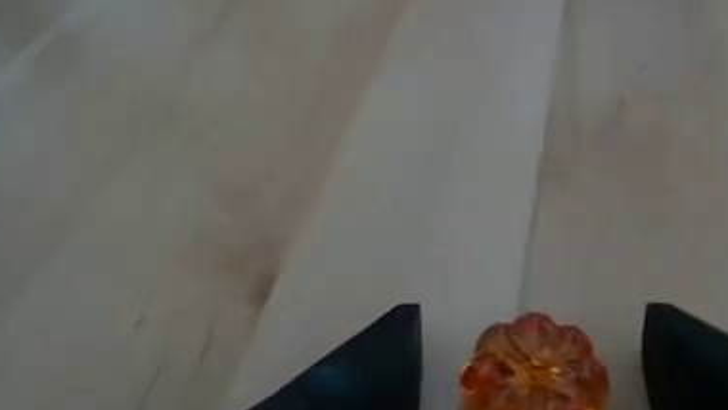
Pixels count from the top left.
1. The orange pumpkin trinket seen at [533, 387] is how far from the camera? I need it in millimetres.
approx. 89 mm
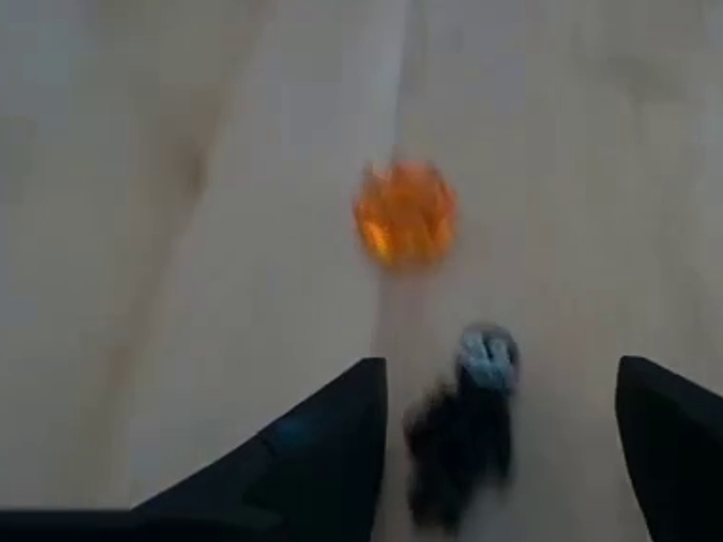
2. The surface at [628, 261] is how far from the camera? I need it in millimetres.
approx. 144 mm
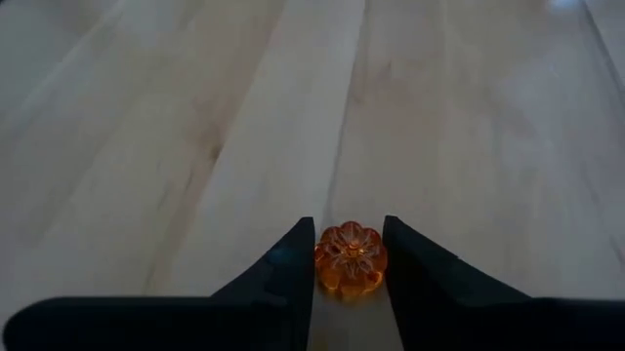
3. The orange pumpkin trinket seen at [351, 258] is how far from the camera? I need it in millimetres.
approx. 92 mm
